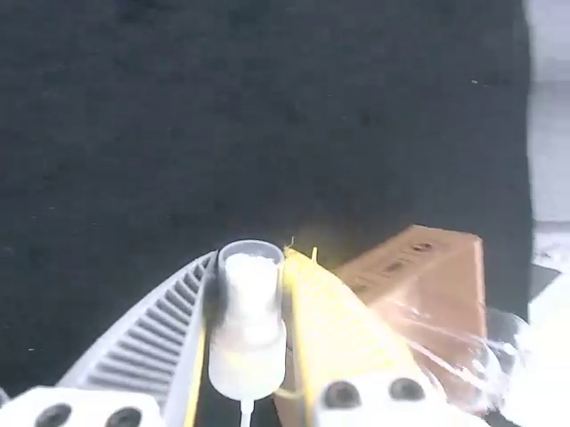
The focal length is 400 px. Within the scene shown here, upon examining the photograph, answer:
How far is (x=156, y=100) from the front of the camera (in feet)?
0.66

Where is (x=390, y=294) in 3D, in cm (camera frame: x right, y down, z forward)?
(6.6, 5.1, 23.4)

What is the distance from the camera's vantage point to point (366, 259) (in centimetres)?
27.5

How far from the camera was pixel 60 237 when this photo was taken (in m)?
0.18

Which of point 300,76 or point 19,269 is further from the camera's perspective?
point 300,76

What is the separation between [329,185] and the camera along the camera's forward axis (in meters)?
0.26

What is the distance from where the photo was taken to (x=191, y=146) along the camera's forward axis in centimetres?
21.2

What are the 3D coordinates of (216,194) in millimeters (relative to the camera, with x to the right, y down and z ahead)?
(-32, -7, 222)

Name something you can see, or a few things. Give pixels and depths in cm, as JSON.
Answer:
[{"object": "box", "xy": [419, 272], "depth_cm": 24.3}]

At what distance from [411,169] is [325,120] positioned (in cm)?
8.8

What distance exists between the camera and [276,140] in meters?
0.24

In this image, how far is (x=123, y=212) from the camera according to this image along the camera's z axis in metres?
0.20

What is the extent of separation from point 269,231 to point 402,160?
120 mm

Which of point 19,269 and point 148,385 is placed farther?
point 19,269

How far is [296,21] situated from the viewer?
0.776 ft

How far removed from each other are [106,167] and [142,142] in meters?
0.02

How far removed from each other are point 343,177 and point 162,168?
0.394 ft

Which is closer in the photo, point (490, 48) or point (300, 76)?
point (300, 76)
